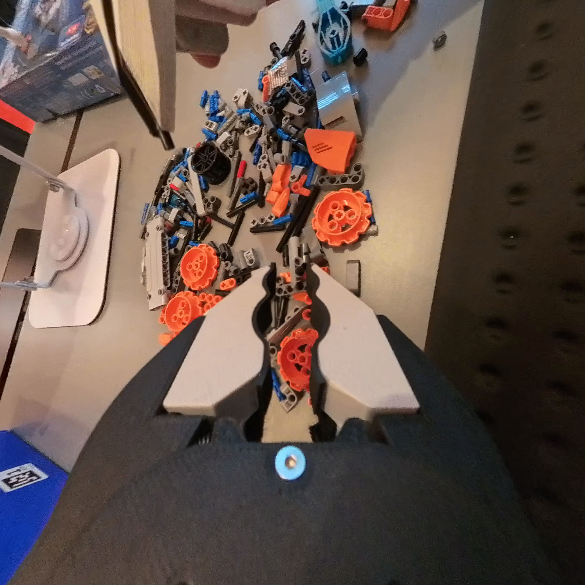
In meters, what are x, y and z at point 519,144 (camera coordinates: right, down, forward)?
(0.113, -0.074, 0.122)

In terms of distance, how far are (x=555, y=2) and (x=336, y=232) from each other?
15.4 centimetres

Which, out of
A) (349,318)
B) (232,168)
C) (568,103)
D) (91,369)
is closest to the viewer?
(349,318)

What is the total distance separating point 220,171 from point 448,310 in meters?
0.209

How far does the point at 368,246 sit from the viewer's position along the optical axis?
0.540 feet

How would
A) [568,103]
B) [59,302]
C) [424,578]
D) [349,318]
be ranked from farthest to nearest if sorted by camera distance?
1. [59,302]
2. [568,103]
3. [349,318]
4. [424,578]

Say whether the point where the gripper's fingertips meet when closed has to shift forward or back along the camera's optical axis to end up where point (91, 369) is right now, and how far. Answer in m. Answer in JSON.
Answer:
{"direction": "forward", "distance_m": 0.117}

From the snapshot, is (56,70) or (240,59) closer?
(240,59)

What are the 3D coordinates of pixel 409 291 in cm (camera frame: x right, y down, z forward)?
(7.2, -0.1, 15.0)

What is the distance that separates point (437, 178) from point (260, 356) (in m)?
0.156

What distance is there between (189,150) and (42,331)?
30.9cm

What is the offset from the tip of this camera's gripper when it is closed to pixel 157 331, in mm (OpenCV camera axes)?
(-129, 53, 84)

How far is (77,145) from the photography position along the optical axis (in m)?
0.365

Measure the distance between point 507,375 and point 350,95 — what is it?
0.616 feet

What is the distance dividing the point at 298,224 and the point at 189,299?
11.0 centimetres

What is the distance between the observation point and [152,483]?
0.152ft

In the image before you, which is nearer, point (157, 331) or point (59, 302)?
point (157, 331)

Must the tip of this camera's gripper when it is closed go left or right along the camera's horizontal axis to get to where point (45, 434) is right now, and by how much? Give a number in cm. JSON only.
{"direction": "left", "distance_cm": 28.7}

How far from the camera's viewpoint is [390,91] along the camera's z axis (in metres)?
0.175

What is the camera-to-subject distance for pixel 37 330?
1.081ft

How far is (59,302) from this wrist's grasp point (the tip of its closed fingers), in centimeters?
33.6

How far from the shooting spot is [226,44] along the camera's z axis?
13.2cm

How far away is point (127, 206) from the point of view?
288 millimetres

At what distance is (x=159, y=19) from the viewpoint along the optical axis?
0.085m

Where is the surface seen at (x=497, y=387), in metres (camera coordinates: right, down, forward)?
(0.093, 0.043, 0.111)

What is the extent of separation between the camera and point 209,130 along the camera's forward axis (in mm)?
243

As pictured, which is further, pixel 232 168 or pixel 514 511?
pixel 232 168
